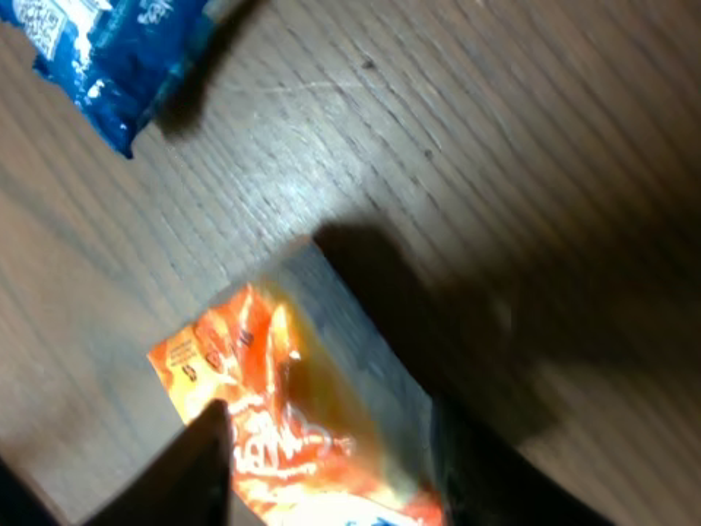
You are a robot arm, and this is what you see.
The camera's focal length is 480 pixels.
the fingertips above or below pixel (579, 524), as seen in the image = above
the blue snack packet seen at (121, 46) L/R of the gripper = left
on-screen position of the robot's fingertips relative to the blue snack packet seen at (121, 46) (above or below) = below
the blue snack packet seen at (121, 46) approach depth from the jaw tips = 3.0 centimeters
